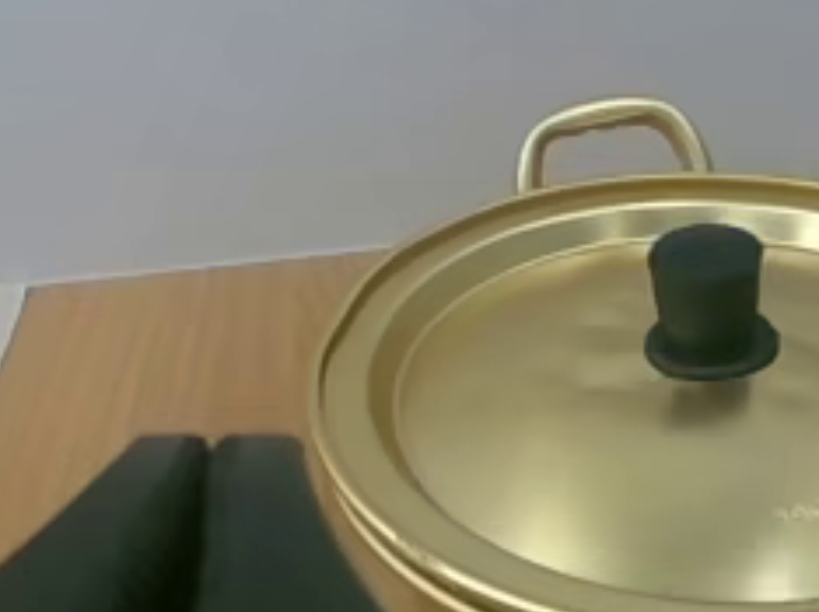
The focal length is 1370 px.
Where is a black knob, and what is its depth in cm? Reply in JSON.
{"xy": [712, 309], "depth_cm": 27.6}
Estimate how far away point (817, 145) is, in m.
0.496
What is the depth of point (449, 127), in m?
0.492
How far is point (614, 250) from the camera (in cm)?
35.3
